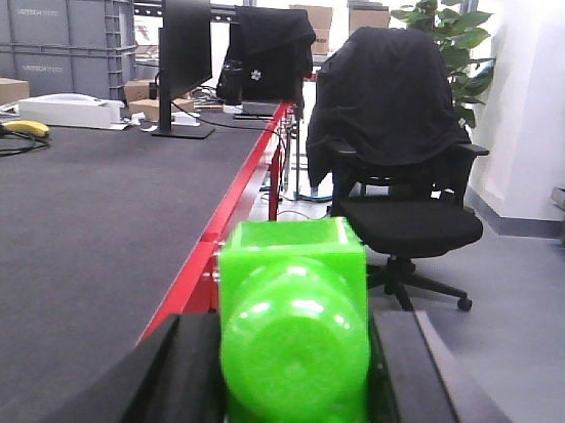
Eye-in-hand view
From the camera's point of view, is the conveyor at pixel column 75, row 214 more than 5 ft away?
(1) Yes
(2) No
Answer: 2
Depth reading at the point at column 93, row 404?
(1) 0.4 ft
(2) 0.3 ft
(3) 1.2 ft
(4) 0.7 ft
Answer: 2
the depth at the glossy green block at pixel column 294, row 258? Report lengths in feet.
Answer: 0.3 ft
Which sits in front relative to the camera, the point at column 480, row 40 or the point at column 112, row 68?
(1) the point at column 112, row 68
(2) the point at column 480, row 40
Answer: 1
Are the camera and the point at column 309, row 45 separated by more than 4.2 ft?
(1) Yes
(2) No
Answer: 1
